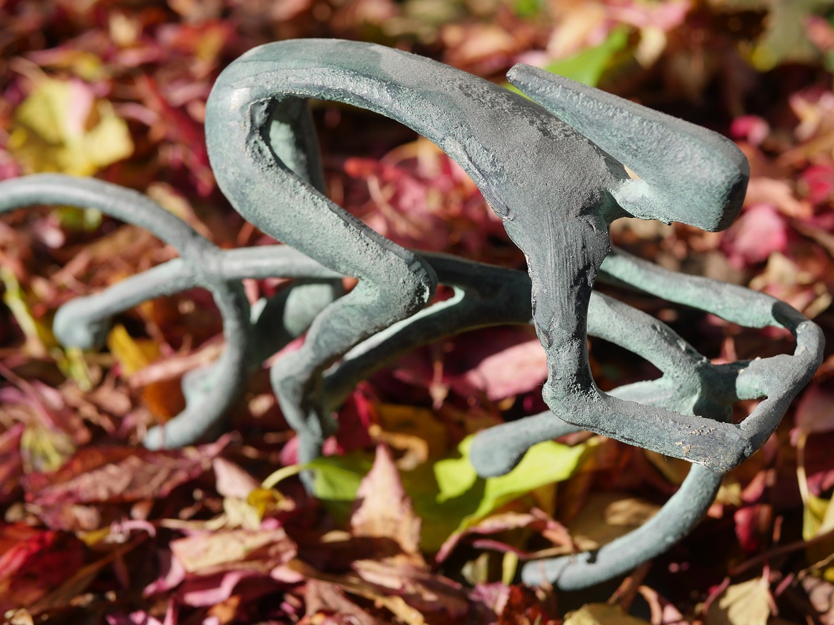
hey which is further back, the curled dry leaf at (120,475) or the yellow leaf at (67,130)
I think the yellow leaf.
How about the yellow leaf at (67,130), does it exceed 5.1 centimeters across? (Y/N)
Y
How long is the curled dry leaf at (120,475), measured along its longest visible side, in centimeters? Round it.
Approximately 9 centimeters.
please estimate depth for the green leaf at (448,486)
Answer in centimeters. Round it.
Somewhere near 50 centimeters.
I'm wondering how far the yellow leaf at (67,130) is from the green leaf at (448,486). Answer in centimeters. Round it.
31 centimeters or so.
